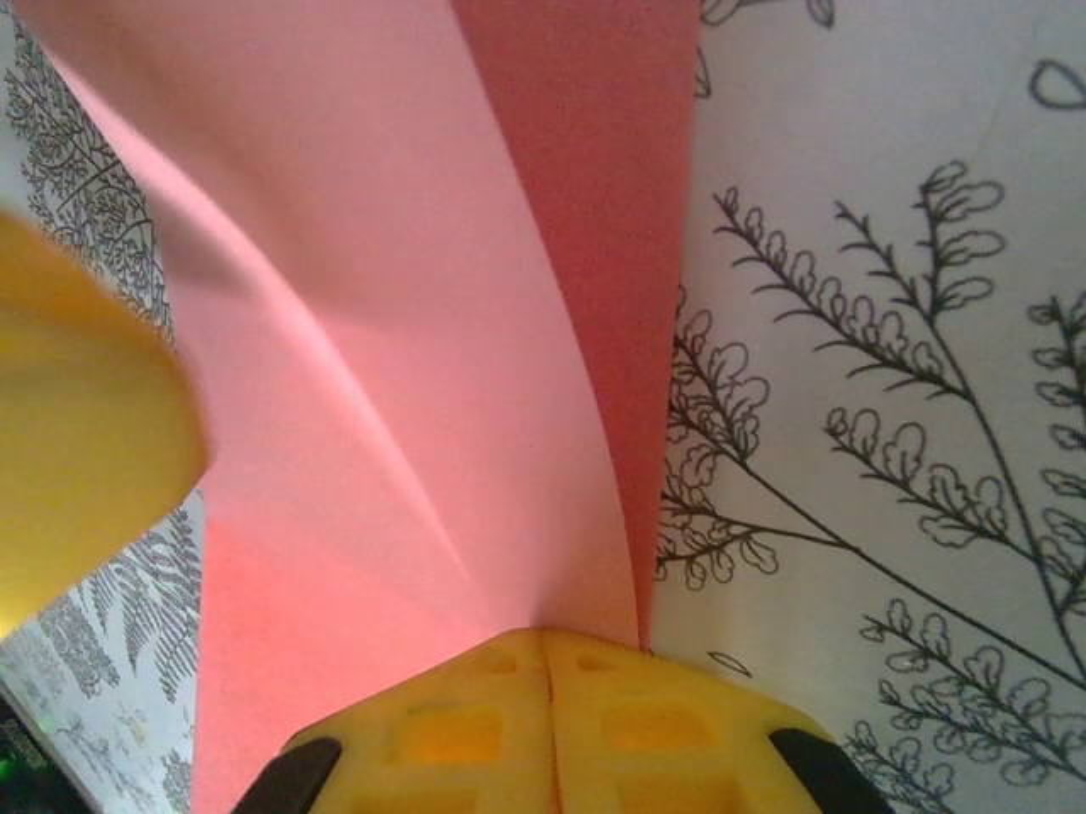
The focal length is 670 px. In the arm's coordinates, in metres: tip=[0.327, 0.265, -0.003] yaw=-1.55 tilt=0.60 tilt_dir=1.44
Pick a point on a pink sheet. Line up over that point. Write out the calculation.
Pink sheet: at (413, 492)
Where the gripper would land: (556, 658)
Offset right in the image ~ -0.022 m
Offset up in the image ~ 0.021 m
Image right, in the arm's axes = (cos(yaw), sin(yaw)) = (cos(-1.55), sin(-1.55)) = (0.021, -1.000)
Image up, in the arm's axes = (-sin(yaw), cos(yaw)) = (1.000, 0.021)
Move = offset right * image right + offset up * image up = -0.022 * (0.021, -1.000) + 0.021 * (1.000, 0.021) = (0.021, 0.022) m
New position = tip + move = (0.327, 0.265) + (0.021, 0.022) = (0.348, 0.287) m
Length of the move = sqrt(0.021**2 + 0.022**2) = 0.030 m
Already lined up (within 0.02 m)? 0.030 >= 0.02, so no
